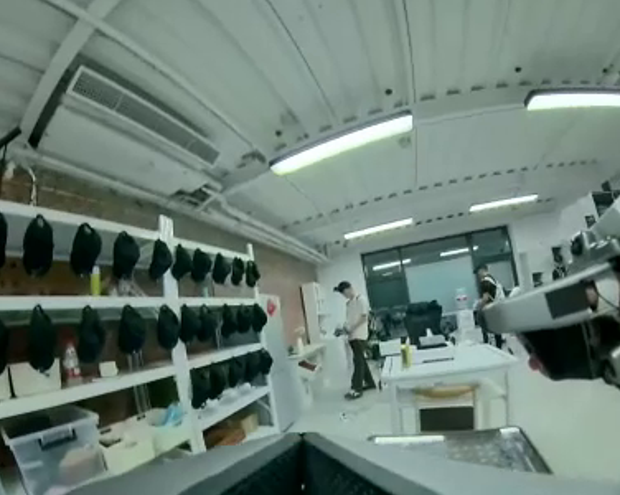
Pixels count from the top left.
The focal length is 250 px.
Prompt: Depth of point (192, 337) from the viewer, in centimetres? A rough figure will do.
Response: 141 cm

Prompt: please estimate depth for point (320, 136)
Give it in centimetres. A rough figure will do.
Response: 236 cm

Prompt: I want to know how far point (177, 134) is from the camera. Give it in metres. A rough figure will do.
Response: 1.67 m

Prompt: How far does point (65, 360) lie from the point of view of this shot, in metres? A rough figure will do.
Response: 0.82 m

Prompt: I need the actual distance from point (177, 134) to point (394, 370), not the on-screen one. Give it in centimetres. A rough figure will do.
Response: 219 cm

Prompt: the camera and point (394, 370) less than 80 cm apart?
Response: no

